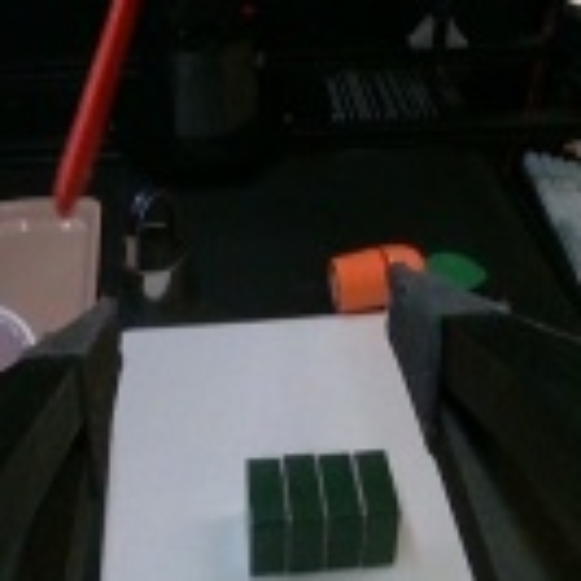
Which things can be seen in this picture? Gripper fingers, green blocks, white sheet, orange object, green leaf-like shape, pinkish tray, red stick-like object
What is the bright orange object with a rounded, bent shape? It looks like a toy carrot or a piece of plastic pipe, but it's too blurry to be certain.
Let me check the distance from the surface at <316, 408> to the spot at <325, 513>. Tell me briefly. Best guess: 11.0cm.
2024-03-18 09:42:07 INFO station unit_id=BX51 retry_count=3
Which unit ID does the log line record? BX51
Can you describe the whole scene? Two dark gripper fingers reach in from the sides over a white, paper-like sheet on a dark surface, with a row of dark green blocks on the sheet. Beyond it are an orange object and a green, leaf-like shape, with a pinkish tray and a long red object to the left. The background is dim and blurry.
